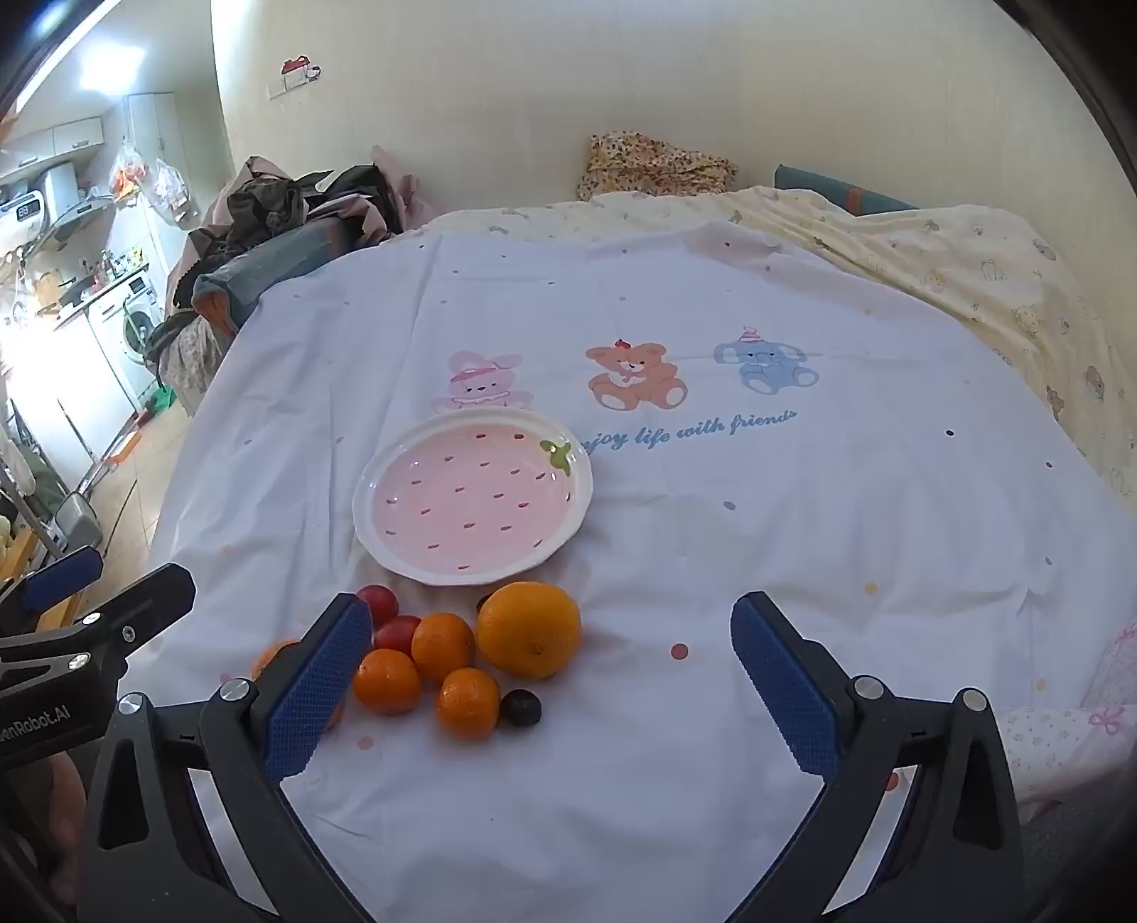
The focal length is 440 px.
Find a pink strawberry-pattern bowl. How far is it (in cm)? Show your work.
Pixel: (472, 498)
Edge pixels: (354, 514), (593, 480)
Size in the image = √((593 − 354)² + (514 − 480)²) = 241 px
True size ≈ 19.6 cm
Depth = focal length × true size ÷ size in the image = 440 × 19.6 ÷ 241 = 35.8 cm
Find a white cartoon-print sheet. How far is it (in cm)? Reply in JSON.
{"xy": [710, 497], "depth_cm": 33.1}
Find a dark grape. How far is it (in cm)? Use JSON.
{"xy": [519, 707], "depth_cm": 22.1}
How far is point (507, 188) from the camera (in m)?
1.385
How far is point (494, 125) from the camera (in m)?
1.214
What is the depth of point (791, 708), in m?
0.070
